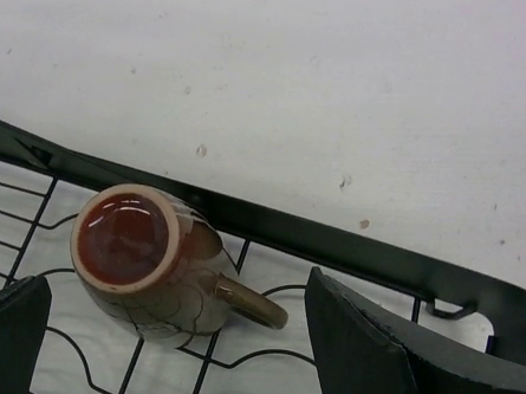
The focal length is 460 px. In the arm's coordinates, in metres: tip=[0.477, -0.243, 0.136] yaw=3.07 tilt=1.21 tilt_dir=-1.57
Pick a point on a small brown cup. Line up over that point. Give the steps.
Small brown cup: pixel (149, 258)
Where the gripper would land: (215, 347)
Error right in the image ~ -0.009 m
Error up in the image ~ 0.020 m
Image right, in the arm's axes = (cos(yaw), sin(yaw)) = (cos(3.07), sin(3.07)) = (-0.997, 0.072)
Image up, in the arm's axes = (-sin(yaw), cos(yaw)) = (-0.072, -0.997)
Move = error right * image right + error up * image up = -0.009 * (-0.997, 0.072) + 0.020 * (-0.072, -0.997) = (0.008, -0.021) m
Goal = tip + move = (0.477, -0.243) + (0.008, -0.021) = (0.485, -0.264) m
Distance to move = sqrt(0.008**2 + (-0.021)**2) = 0.022 m
Lined up before the move (within 0.02 m)? 0.022 >= 0.02, so no
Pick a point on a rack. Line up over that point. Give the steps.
Rack: pixel (346, 247)
Where the gripper would land: (215, 347)
Error right in the image ~ 0.065 m
Error up in the image ~ 0.039 m
Image right, in the arm's axes = (cos(yaw), sin(yaw)) = (cos(3.07), sin(3.07)) = (-0.997, 0.072)
Image up, in the arm's axes = (-sin(yaw), cos(yaw)) = (-0.072, -0.997)
Move = error right * image right + error up * image up = 0.065 * (-0.997, 0.072) + 0.039 * (-0.072, -0.997) = (-0.068, -0.034) m
Goal = tip + move = (0.477, -0.243) + (-0.068, -0.034) = (0.409, -0.277) m
Distance to move = sqrt((-0.068)**2 + (-0.034)**2) = 0.076 m
Lined up before the move (within 0.02 m)? 0.076 >= 0.02, so no
